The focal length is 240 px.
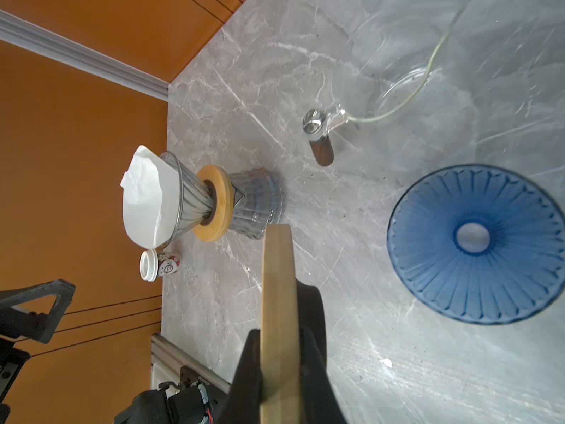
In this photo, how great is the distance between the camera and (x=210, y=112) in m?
0.55

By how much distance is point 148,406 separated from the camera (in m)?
0.42

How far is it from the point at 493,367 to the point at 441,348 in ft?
0.12

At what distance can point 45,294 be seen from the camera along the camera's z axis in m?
0.21

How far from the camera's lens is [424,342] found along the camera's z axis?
23.5 cm

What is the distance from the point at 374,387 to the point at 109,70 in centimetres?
92.3

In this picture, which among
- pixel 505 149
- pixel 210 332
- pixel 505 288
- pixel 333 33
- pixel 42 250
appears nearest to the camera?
pixel 505 288

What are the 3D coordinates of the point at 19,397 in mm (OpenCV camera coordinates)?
(-580, 383, 545)

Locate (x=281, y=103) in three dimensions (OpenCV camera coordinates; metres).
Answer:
(-0.001, -0.169, 0.390)

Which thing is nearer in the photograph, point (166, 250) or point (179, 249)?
point (179, 249)

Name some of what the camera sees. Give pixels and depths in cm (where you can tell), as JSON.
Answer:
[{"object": "blue dripper", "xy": [480, 242], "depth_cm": 20.3}, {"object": "clear glass dripper", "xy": [190, 200]}]

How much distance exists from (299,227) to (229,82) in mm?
350

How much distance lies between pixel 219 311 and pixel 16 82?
692 mm

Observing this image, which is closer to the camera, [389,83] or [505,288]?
[505,288]

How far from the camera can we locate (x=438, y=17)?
23.7cm

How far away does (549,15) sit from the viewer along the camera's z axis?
0.598 feet

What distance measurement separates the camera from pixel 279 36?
1.324 ft

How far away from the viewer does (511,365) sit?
0.630 feet
